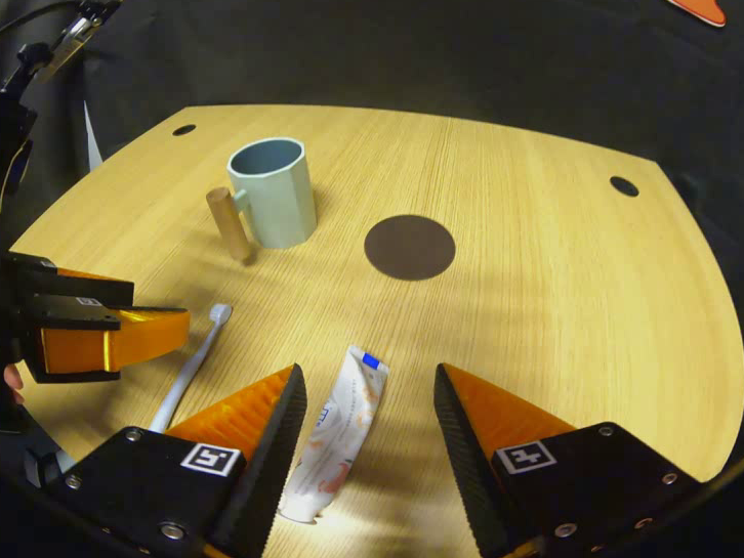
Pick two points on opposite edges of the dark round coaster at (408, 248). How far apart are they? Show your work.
Real size ~ 8.9 cm
Edge pixels: (364, 248), (455, 248)
Size in pixels = 455 - 364 = 91 px
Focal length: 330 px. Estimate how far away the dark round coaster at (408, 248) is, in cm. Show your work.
Distance from the camera = focal length * real size / size in pixels = 330 * 8.9 / 91 = 32.3 cm
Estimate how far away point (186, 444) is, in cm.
6.2
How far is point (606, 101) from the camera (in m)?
0.381
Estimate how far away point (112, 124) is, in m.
0.642
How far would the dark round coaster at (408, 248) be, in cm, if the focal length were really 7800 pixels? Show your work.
Distance from the camera = focal length * real size / size in pixels = 7800 * 8.9 / 91 = 762.9 cm
